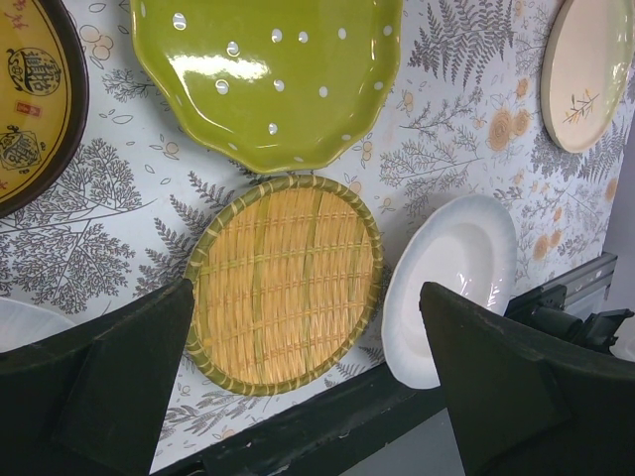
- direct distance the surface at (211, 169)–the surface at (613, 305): 85cm
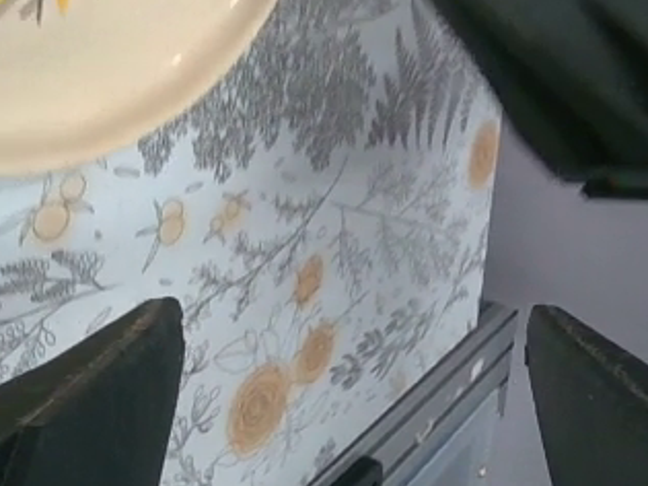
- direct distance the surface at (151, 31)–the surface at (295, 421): 20cm
